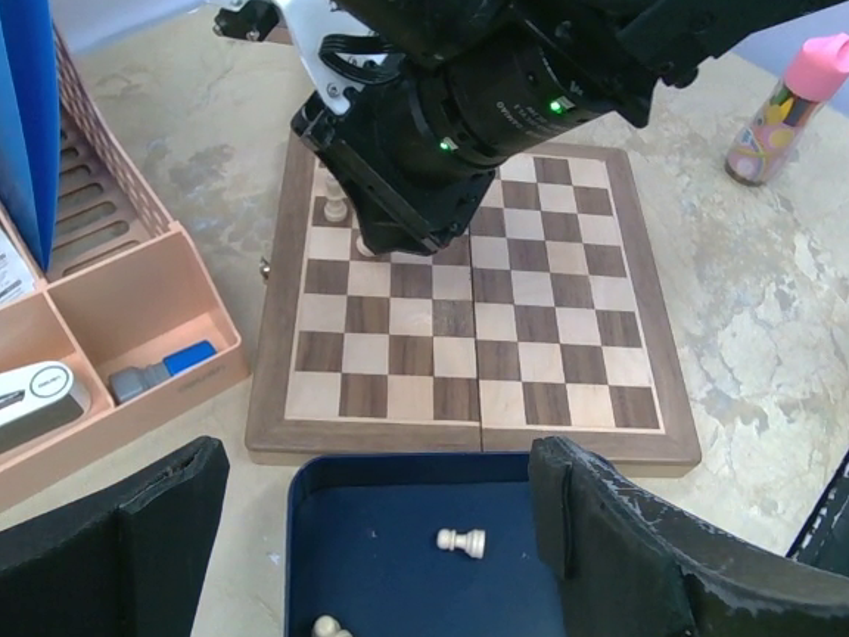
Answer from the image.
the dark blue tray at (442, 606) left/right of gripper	right
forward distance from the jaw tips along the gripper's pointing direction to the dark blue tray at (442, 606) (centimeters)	5.1
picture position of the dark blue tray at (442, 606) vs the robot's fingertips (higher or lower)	lower
